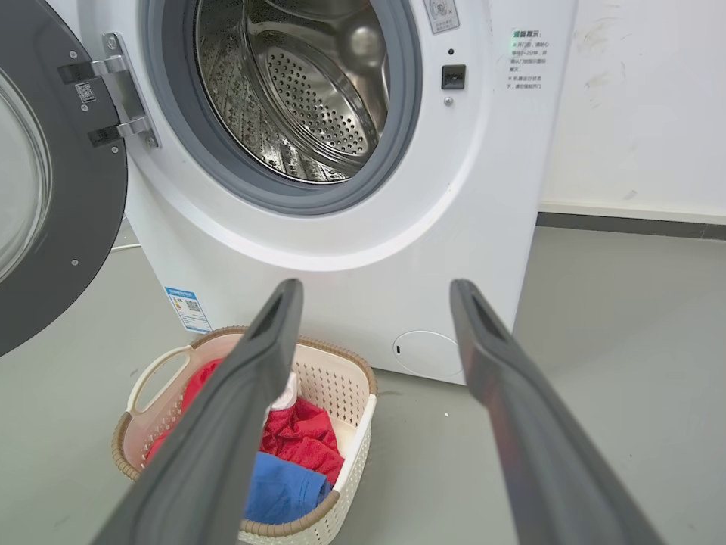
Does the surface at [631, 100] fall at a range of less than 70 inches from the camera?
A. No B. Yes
B. Yes
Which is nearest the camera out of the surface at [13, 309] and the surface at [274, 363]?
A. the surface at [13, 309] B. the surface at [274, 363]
B. the surface at [274, 363]
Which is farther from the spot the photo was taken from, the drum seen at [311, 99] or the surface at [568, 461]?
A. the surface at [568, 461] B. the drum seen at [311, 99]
B. the drum seen at [311, 99]
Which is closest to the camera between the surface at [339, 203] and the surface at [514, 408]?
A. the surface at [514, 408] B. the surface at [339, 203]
A. the surface at [514, 408]
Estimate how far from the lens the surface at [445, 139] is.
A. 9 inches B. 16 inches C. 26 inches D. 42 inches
B. 16 inches
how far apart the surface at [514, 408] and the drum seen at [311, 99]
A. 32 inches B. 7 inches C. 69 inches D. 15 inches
A. 32 inches
